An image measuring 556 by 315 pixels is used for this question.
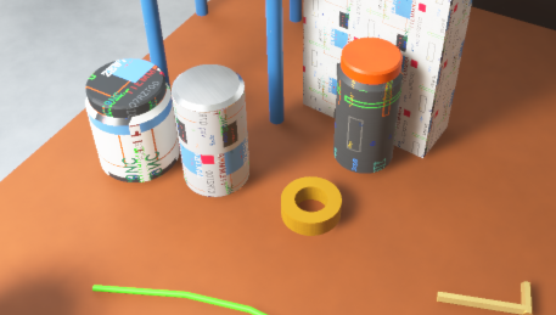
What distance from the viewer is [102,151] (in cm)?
70.9

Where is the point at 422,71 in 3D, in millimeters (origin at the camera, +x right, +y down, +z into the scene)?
(138, -83, 676)

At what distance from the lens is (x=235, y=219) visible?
69.8cm

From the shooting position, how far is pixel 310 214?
676mm

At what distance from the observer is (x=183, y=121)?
0.651 m

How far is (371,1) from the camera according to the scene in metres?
0.661

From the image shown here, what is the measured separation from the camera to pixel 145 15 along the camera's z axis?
0.707 metres

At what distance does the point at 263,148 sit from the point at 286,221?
10.7 cm

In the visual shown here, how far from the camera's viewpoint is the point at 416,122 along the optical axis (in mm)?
722

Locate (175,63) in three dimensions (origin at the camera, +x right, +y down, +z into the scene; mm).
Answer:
(-123, -114, 867)

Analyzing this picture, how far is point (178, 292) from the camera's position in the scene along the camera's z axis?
0.636 meters

